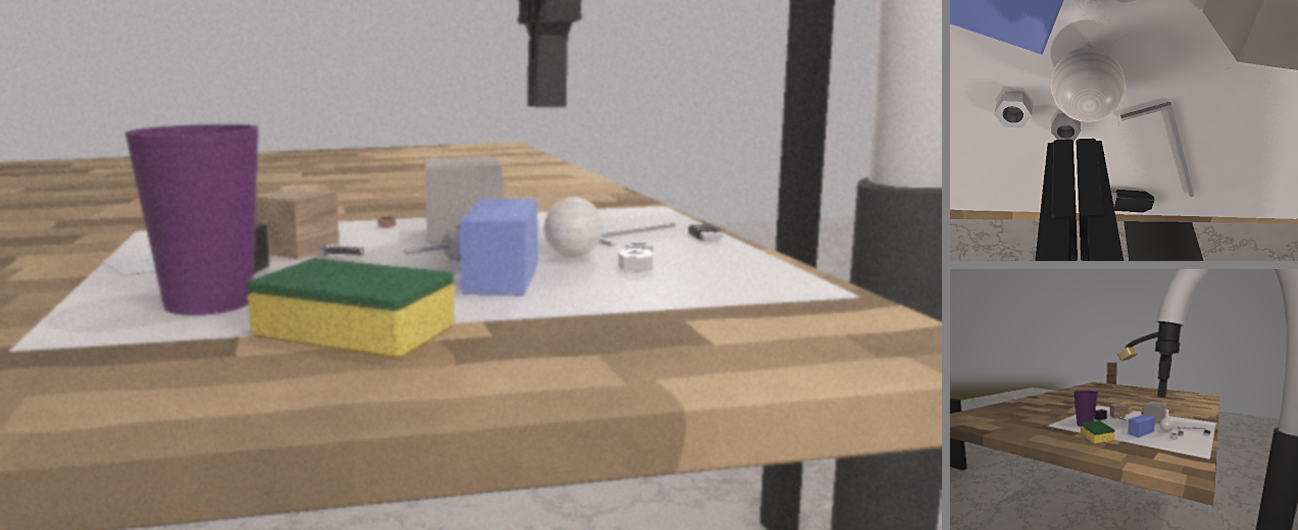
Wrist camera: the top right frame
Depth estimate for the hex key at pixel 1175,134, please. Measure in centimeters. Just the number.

26.6

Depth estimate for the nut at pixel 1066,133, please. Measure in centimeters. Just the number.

25.6

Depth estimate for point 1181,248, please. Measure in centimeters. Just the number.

49.6

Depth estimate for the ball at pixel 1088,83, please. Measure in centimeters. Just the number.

19.5

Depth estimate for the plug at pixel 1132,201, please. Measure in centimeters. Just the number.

29.5

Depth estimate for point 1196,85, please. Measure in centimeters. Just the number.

24.7

